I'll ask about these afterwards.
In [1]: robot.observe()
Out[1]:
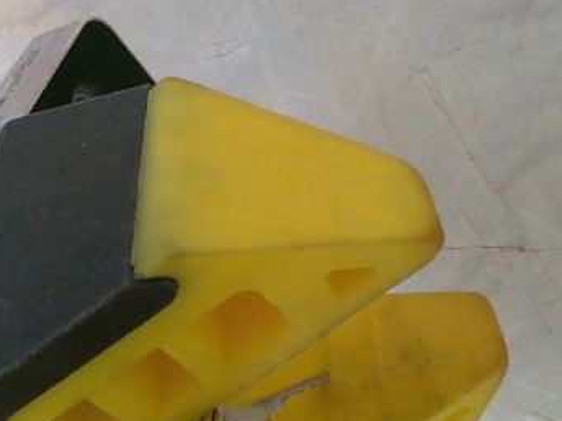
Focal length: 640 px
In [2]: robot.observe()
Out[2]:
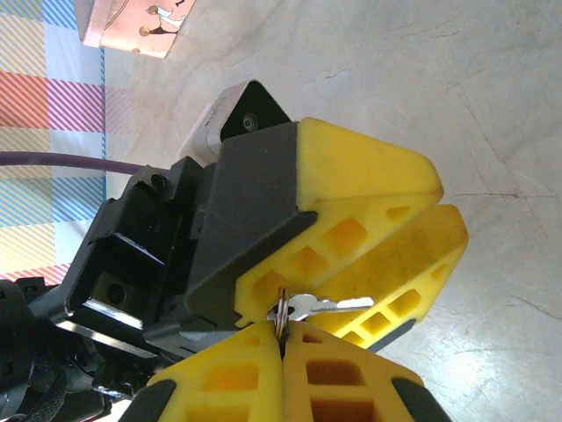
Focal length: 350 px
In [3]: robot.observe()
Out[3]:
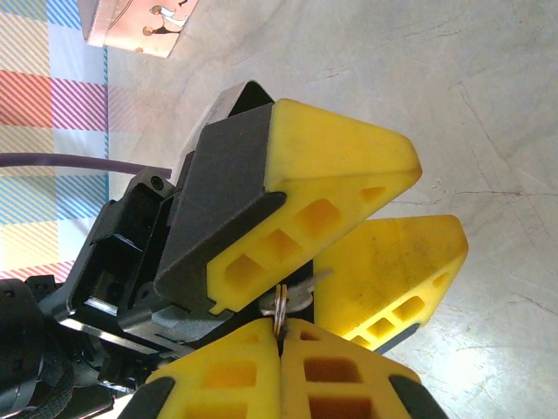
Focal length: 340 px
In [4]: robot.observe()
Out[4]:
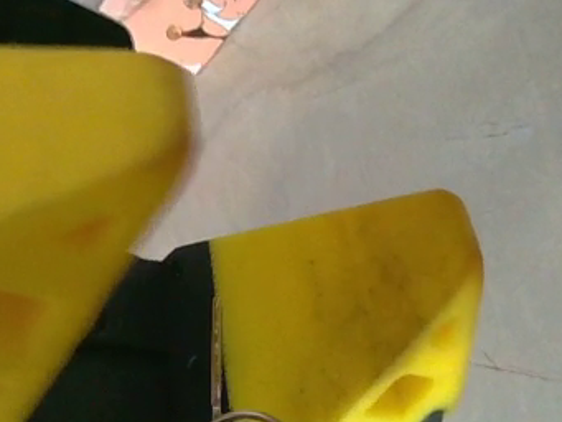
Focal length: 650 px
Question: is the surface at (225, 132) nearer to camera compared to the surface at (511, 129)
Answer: No.

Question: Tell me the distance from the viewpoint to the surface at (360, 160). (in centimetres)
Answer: 29.5

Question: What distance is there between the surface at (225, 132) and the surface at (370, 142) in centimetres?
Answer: 13.6

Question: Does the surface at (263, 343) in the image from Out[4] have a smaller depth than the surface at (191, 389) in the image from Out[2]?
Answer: No.

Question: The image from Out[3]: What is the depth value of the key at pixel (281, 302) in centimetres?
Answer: 9.0

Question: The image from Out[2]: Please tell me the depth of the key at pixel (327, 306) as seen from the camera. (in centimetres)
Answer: 10.3

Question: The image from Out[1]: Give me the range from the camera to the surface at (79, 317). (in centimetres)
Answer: 6.3

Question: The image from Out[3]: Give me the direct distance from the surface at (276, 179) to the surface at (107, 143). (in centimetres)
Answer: 71.3

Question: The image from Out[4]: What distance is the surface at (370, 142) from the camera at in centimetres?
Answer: 29.2

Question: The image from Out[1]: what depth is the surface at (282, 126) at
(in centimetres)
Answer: 8.5

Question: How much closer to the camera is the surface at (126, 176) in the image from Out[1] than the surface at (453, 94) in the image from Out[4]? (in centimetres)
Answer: 18.2

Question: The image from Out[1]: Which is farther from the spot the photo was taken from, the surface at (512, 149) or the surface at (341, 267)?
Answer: surface at (512, 149)

